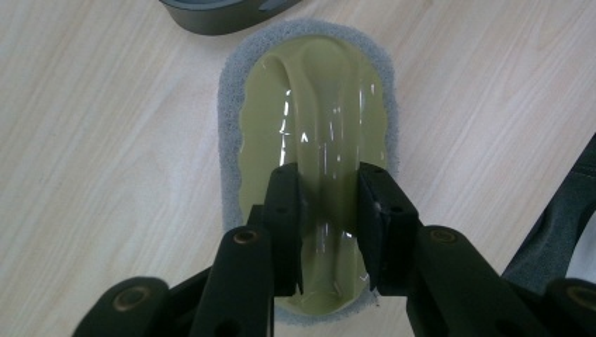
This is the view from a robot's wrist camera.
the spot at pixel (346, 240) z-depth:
10.5 centimetres
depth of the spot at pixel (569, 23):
20.3 centimetres
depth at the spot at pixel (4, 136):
17.7 centimetres
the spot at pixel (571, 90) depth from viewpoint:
21.0 centimetres
